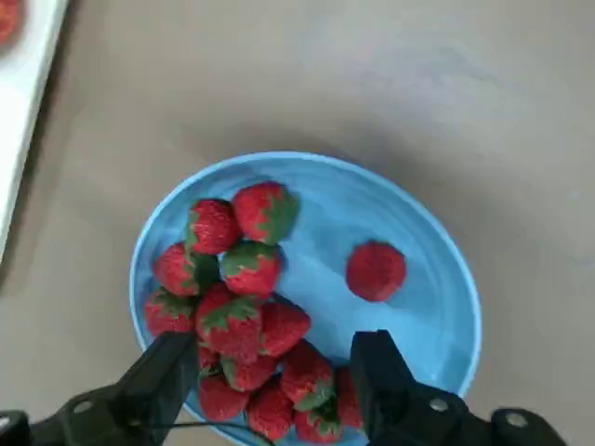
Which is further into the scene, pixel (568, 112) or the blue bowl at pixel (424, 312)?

blue bowl at pixel (424, 312)

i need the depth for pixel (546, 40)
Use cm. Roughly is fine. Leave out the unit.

16

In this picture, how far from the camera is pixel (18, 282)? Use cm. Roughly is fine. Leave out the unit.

26

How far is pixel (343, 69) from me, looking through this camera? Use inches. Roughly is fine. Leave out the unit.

7

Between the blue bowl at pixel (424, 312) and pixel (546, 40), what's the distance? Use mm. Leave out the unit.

144

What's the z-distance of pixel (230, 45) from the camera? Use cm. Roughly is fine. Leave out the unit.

19

